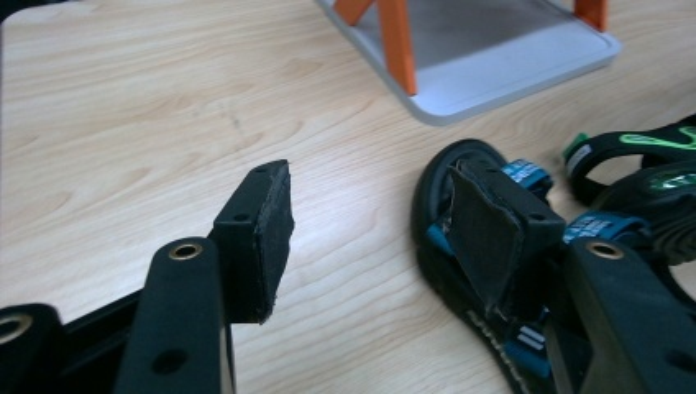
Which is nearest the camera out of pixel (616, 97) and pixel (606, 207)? Measured from the camera, the closer of pixel (616, 97) and pixel (606, 207) is pixel (606, 207).
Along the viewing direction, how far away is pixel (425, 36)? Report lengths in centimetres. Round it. Along the camera's viewing axis, pixel (425, 36) is 34 centimeters out.
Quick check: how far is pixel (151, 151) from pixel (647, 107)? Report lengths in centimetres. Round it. Pixel (151, 151) and pixel (647, 107) sit about 43 centimeters from each other.
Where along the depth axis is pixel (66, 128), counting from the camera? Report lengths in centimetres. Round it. Pixel (66, 128) lies at roughly 27 centimeters from the camera.
